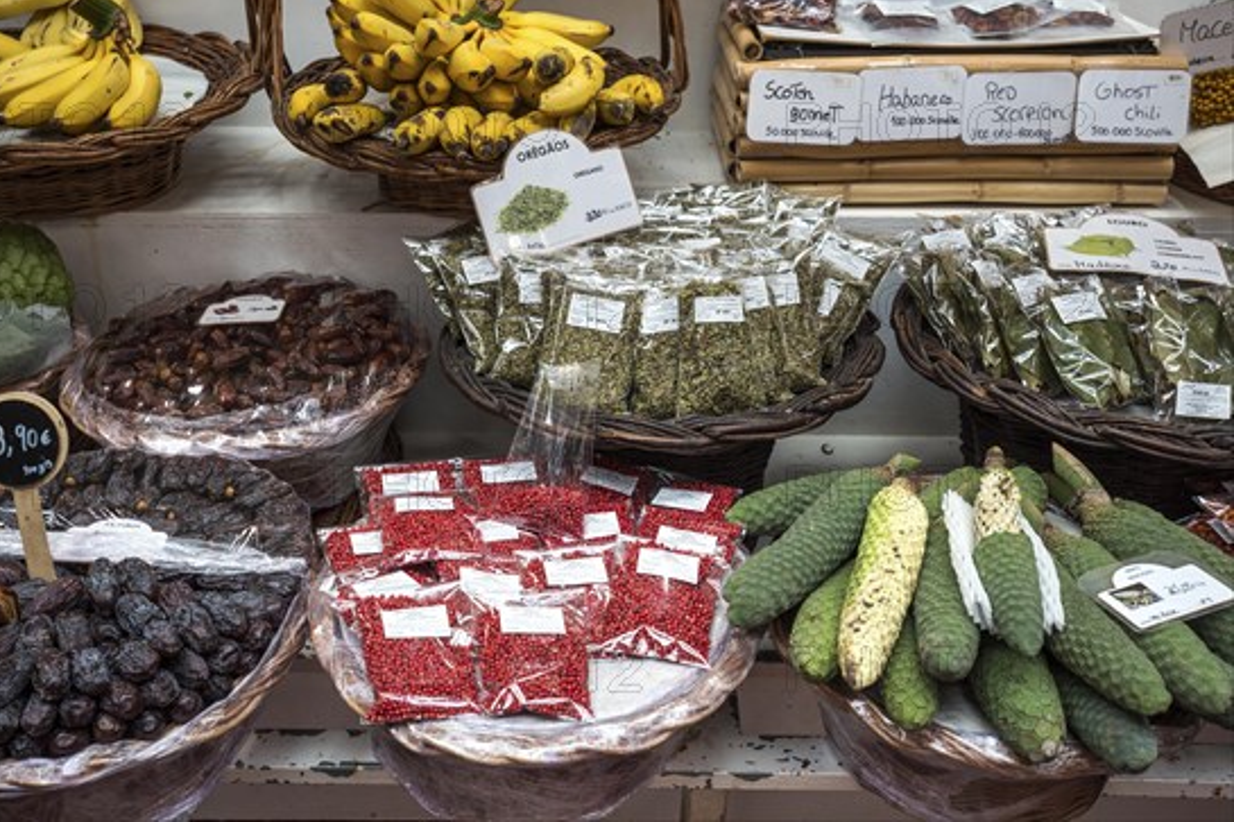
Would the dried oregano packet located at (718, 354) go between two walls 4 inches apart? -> Yes.
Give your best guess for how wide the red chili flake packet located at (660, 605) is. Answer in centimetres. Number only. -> 12.8
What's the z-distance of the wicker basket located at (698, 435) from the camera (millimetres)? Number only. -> 1814
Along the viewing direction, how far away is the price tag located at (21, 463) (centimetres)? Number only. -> 167.2
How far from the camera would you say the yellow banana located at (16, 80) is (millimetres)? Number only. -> 2058
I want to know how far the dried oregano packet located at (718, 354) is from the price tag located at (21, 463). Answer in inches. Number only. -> 26.7
